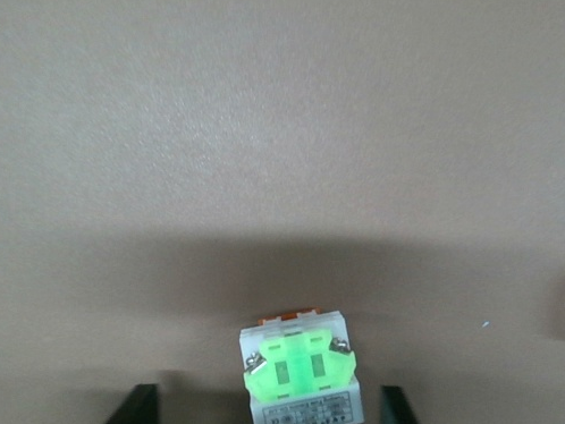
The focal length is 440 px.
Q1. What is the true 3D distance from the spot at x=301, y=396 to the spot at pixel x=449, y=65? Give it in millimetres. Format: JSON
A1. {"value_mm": 136}

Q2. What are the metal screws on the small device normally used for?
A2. Clamping electrical wires

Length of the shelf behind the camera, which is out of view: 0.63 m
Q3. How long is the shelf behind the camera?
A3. The shelf behind the camera is 0.63 m long.

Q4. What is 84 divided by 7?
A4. It is 12

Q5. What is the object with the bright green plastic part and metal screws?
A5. It looks like a small electrical component with screw terminals, such as a switch contact block.

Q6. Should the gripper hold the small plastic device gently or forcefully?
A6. Gently

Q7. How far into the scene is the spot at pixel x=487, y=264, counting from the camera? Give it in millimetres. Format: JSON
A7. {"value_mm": 175}

